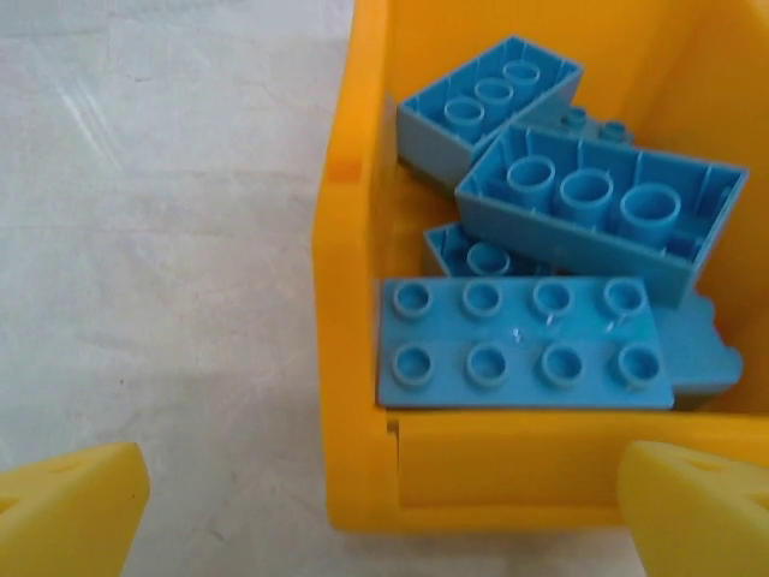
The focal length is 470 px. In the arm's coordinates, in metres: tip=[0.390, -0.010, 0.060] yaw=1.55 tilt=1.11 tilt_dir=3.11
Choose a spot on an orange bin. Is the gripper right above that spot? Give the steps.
Orange bin: at (677, 69)
Going straight down, the gripper lands at: (381, 468)
Offset right in the image ~ 0.103 m
Offset up in the image ~ 0.131 m
Image right, in the arm's axes = (cos(yaw), sin(yaw)) = (cos(1.55), sin(1.55)) = (0.021, 1.000)
Image up, in the arm's axes = (-sin(yaw), cos(yaw)) = (-1.000, 0.021)
Move = offset right * image right + offset up * image up = 0.103 * (0.021, 1.000) + 0.131 * (-1.000, 0.021) = (-0.129, 0.106) m
Target = tip + move = (0.390, -0.010) + (-0.129, 0.106) = (0.261, 0.096) m
Length of the move = sqrt((-0.129)**2 + 0.106**2) = 0.167 m
Lined up (within 0.02 m)? 0.167 >= 0.02, so no
